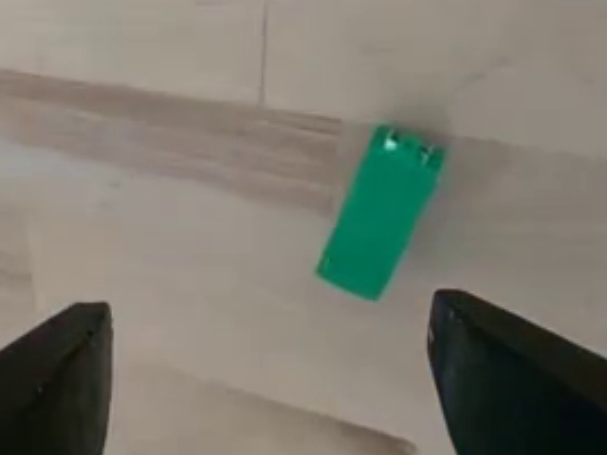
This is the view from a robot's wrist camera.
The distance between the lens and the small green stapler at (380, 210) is 17.1 centimeters.
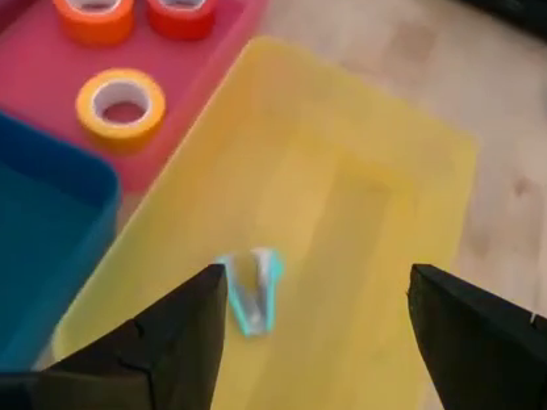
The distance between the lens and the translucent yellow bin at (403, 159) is 34.4 centimeters.
